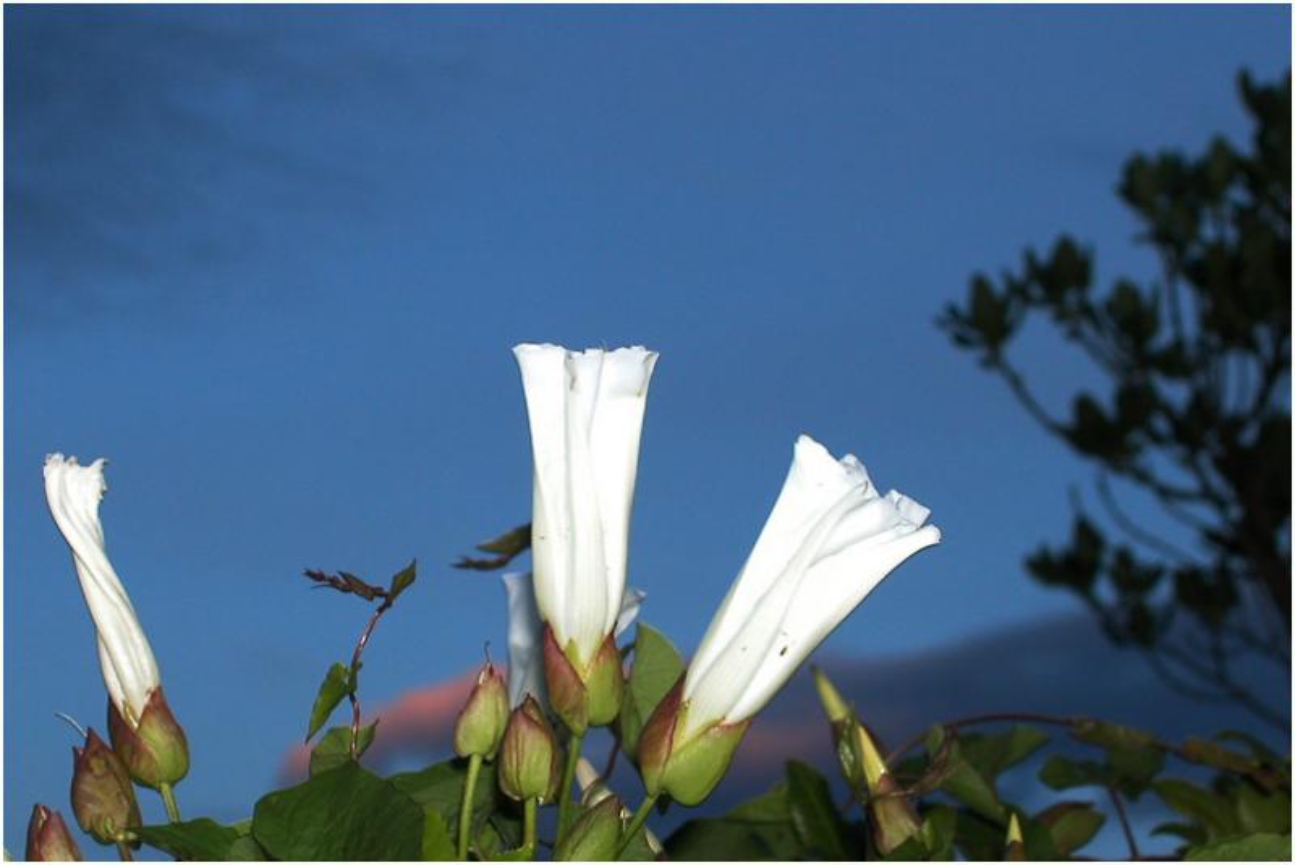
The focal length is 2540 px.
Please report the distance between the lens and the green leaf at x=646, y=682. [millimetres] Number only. 466
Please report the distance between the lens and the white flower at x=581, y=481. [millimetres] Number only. 414
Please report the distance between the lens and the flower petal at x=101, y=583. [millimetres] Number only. 422
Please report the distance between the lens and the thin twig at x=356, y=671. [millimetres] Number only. 399
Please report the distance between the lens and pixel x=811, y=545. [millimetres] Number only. 404
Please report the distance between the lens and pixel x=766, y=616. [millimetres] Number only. 403
